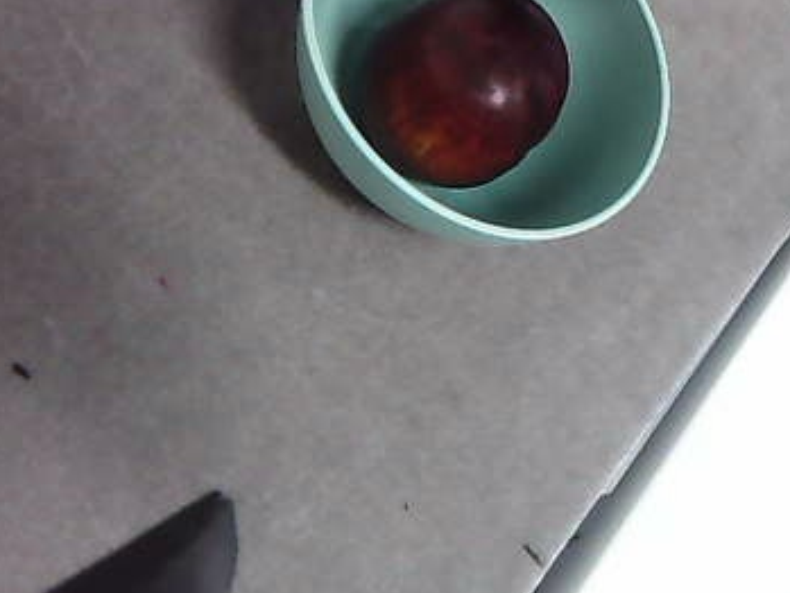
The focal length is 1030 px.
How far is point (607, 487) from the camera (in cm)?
35.1
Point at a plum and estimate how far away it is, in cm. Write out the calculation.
Location: (467, 91)
Edge pixels: (410, 12), (520, 159)
Apparent size = √((520 − 410)² + (159 − 12)²) = 184 px
Actual size ≈ 5.5 cm
Distance from the camera = focal length × actual size ÷ apparent size = 1030 × 5.5 ÷ 184 = 30.8 cm
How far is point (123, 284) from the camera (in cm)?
28.9
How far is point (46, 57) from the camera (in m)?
0.294
